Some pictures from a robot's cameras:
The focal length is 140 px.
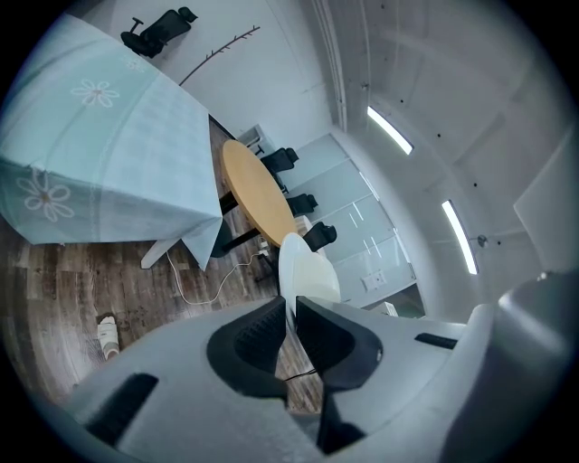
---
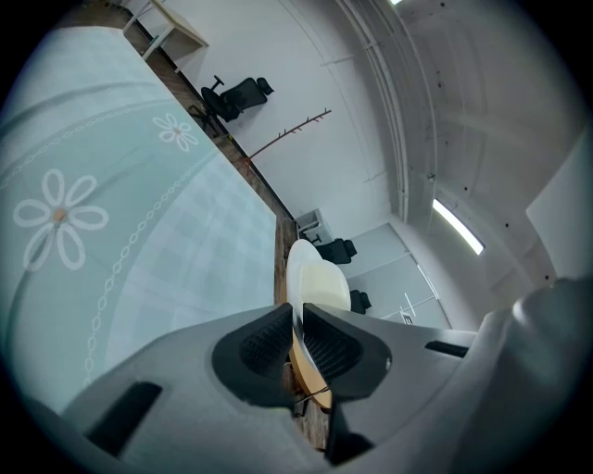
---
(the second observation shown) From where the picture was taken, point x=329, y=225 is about 3.5 m away.
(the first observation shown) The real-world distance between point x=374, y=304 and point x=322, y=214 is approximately 2.3 m.
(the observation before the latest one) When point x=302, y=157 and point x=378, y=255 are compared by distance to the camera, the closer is point x=378, y=255.
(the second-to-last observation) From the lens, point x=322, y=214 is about 3.0 m away.
